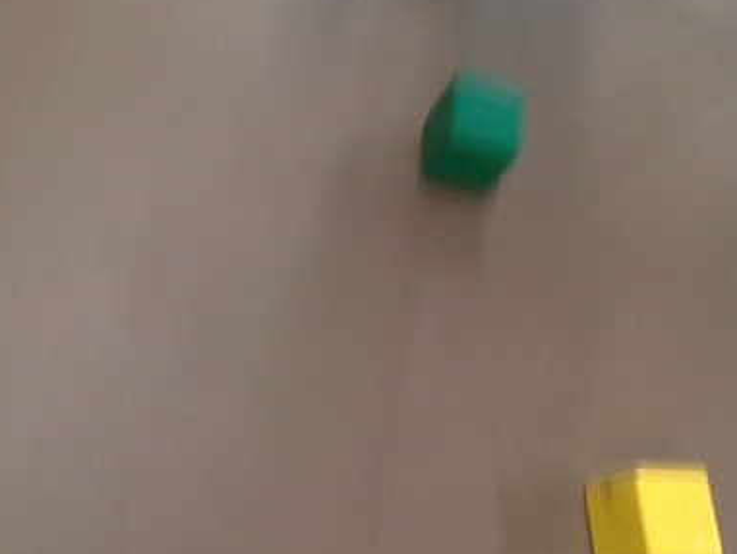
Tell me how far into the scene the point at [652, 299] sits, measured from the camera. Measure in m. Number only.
0.551
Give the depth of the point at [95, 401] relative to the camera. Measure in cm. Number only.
38.1
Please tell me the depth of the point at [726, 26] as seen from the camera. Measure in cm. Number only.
72.9
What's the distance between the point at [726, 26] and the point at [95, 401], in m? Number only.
0.650
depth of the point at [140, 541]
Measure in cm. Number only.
35.8
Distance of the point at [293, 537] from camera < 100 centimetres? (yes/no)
yes
